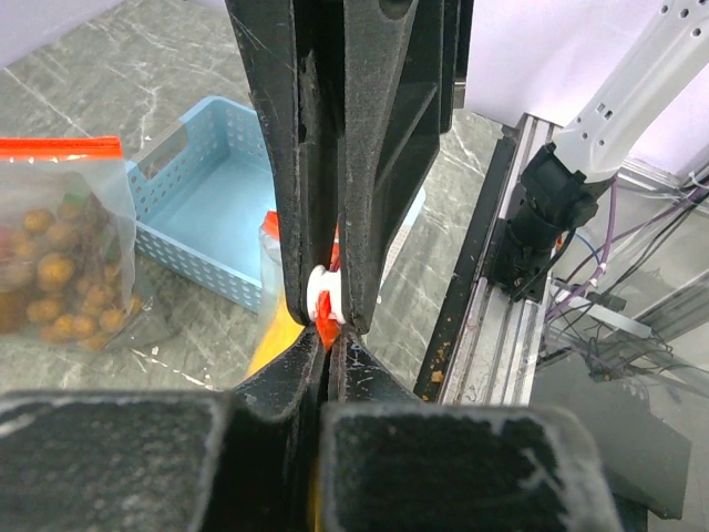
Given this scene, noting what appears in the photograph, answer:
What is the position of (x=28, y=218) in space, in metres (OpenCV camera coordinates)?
(-0.245, -0.038, 0.323)

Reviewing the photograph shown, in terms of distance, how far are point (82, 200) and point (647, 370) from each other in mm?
1196

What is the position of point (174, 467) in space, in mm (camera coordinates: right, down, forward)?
(-12, 14, 30)

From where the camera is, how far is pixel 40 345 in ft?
1.339

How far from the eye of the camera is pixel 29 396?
3.2 cm

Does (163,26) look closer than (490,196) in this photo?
No

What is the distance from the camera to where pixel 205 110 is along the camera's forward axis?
1.743ft

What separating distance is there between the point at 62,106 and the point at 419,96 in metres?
0.654

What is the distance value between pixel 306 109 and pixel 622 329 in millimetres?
1163

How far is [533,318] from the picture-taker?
0.525m

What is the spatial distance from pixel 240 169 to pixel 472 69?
44.1 cm

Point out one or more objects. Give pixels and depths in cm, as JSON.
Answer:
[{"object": "red zipper strip", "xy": [327, 319], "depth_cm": 11.4}]

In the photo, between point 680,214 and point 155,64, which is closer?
point 155,64

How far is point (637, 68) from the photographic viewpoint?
379 millimetres

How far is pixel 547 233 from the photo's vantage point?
20.99 inches

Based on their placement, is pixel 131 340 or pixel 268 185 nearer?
pixel 131 340

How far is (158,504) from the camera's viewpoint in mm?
28

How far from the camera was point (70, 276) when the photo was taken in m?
0.371
